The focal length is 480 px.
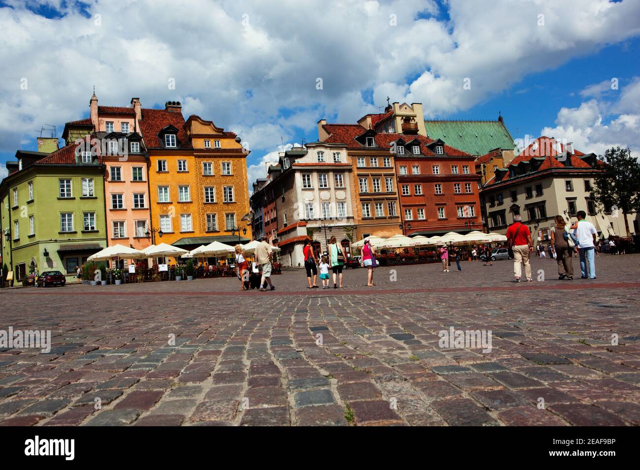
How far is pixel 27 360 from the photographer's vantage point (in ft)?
17.1

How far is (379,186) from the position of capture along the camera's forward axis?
188 ft

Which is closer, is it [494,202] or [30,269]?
[30,269]

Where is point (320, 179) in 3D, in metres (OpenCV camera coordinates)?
(0.08, -6.27, 54.62)

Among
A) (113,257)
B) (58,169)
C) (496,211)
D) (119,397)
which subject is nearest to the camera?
(119,397)

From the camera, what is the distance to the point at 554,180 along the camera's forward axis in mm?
58781

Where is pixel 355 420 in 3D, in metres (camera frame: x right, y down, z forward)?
(0.21, 1.08, 2.80)

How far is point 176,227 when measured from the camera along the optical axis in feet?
159

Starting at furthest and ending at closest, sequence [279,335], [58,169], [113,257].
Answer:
[58,169] → [113,257] → [279,335]

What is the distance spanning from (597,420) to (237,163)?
50697mm

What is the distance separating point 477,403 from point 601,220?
67780 millimetres

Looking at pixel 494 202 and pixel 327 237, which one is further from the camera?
pixel 494 202

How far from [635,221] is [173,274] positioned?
58.3 metres

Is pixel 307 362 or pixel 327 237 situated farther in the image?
pixel 327 237

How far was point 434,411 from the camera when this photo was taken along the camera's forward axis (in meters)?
2.91

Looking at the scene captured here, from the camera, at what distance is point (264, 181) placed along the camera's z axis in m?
74.3

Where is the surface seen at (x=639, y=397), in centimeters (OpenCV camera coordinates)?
(199, 101, 300)

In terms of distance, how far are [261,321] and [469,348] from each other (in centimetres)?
406

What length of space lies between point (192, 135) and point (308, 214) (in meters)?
14.9

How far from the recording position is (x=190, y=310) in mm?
10500

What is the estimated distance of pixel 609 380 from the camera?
11.2 feet

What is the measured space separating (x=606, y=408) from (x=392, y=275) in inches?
917
